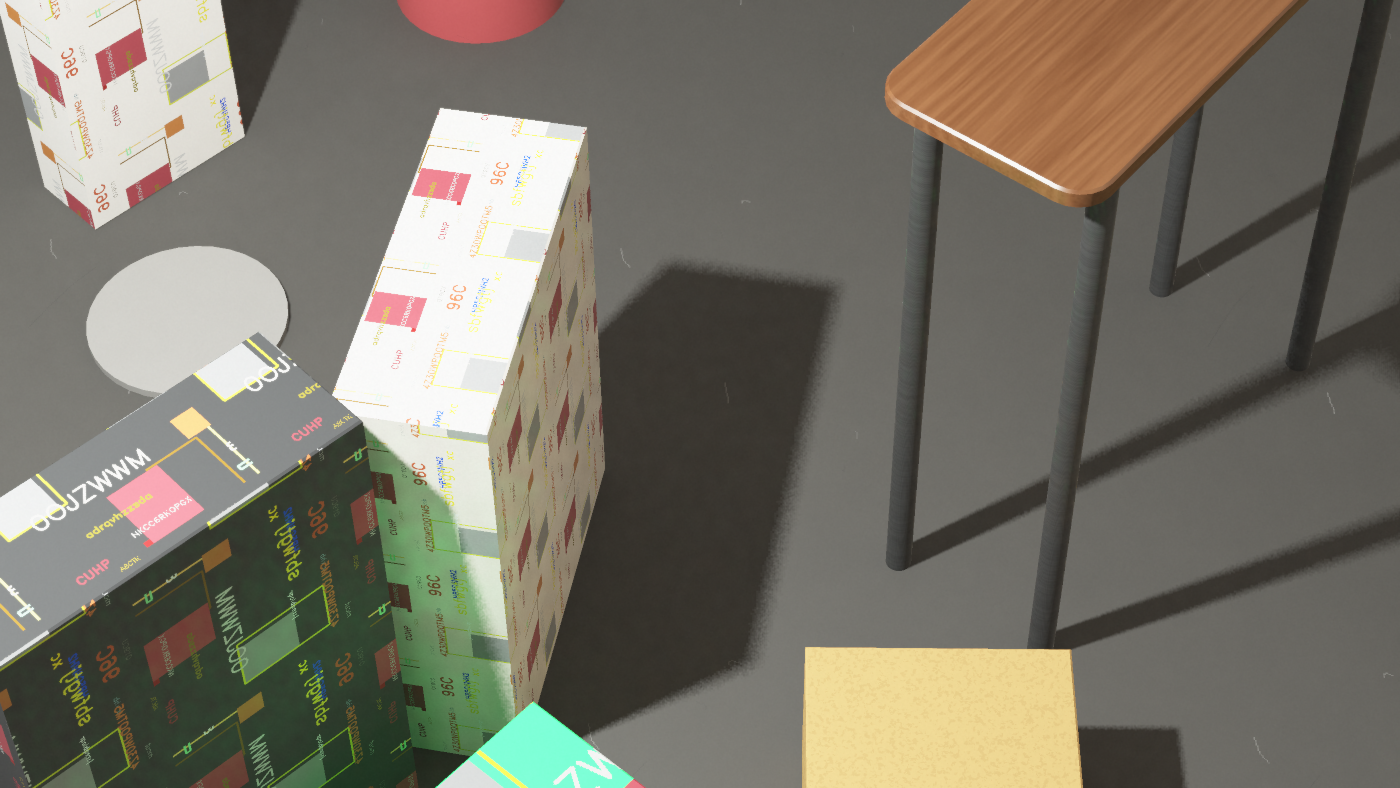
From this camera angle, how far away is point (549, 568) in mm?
1130

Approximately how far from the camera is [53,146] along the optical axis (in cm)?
130.7

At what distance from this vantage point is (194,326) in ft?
4.204

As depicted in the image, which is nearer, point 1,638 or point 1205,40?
point 1,638

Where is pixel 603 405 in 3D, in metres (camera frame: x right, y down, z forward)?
(-0.043, 0.005, 1.253)

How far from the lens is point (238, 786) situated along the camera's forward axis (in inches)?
40.38

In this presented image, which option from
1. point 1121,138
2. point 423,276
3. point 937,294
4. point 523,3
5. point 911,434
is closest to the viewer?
point 1121,138

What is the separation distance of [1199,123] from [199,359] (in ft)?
1.491

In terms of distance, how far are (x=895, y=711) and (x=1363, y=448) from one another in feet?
0.974

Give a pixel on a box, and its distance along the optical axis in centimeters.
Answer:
(482, 416), 97.9 centimeters

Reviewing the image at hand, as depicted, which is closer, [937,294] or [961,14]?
[961,14]

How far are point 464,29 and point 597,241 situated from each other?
156 millimetres

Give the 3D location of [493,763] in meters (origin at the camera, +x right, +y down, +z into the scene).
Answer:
(-0.075, 0.135, 1.029)

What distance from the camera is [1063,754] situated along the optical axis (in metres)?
1.040

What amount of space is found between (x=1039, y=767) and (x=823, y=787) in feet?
0.262

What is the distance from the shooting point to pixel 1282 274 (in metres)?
1.302

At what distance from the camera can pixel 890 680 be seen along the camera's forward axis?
1.063 meters

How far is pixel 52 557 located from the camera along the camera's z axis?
3.001ft
